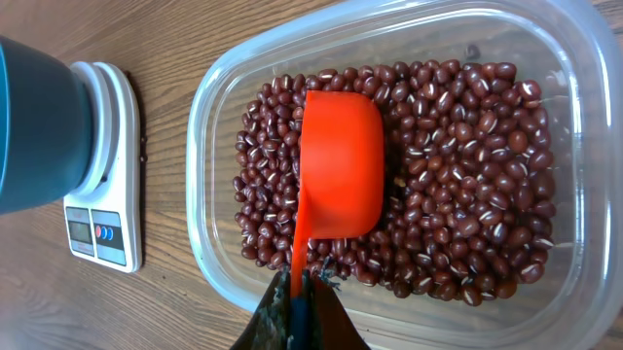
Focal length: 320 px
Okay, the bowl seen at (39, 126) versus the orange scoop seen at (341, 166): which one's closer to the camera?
orange scoop
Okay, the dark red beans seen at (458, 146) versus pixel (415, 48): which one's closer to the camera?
dark red beans seen at (458, 146)
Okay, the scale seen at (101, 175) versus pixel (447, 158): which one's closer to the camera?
pixel (447, 158)
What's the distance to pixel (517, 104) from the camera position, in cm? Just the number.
11.1
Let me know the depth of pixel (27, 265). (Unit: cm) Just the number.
53.7
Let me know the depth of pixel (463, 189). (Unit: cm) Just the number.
11.5
